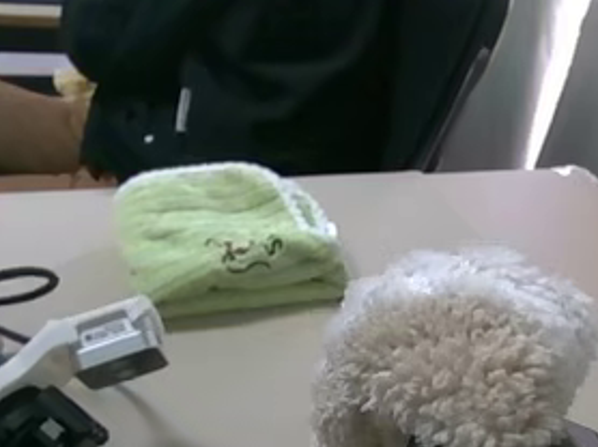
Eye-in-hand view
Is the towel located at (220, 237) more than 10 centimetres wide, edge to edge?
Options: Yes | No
Yes
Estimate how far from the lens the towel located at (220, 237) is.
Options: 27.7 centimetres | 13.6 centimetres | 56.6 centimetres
56.6 centimetres
